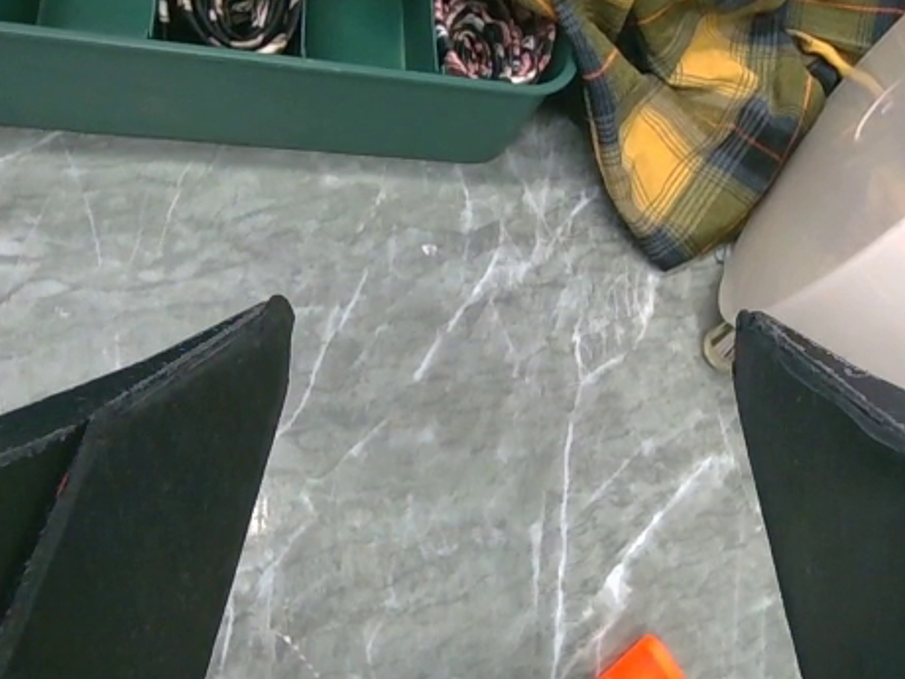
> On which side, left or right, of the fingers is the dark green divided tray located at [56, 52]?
left
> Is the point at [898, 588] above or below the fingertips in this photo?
below
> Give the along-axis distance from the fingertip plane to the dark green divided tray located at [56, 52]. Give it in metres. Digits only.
0.151
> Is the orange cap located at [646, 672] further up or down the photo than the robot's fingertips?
down
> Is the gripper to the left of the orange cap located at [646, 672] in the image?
yes
